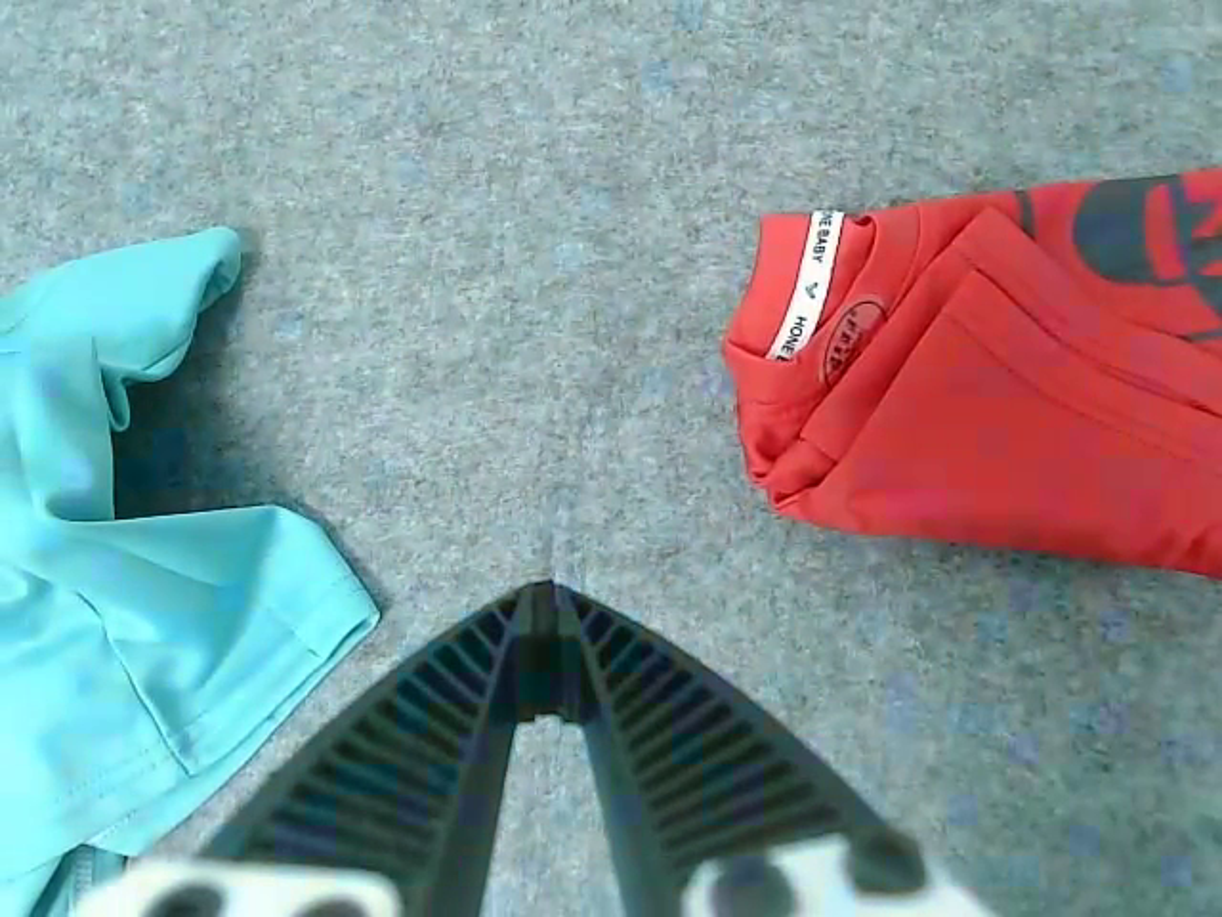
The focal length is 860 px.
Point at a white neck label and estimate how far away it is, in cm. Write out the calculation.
Position in the image: (804, 285)
Opposite edges: (787, 360), (832, 210)
Apparent size = √((832 - 787)² + (360 - 210)²) = 157 px
Physical size ≈ 5.4 cm
Distance = focal length · physical size / apparent size = 860 · 5.4 / 157 = 29.6 cm
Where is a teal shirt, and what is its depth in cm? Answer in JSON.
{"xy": [132, 574], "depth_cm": 27.5}
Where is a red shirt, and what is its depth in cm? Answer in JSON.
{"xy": [993, 430], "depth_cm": 26.7}
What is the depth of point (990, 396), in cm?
26.8
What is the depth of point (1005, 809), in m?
0.27
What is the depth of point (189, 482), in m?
0.33
